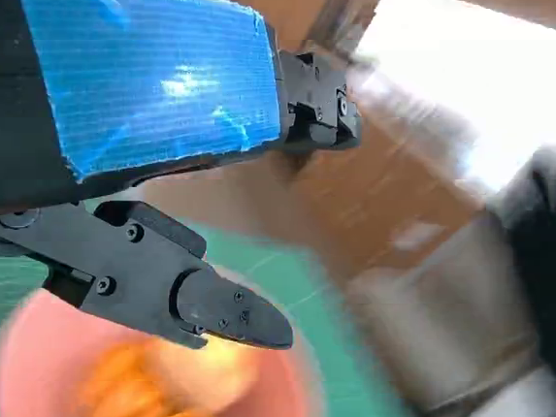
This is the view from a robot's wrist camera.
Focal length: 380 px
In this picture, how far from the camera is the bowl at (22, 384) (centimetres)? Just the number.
20
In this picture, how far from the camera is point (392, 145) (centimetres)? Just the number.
217
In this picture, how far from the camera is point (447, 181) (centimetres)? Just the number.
184
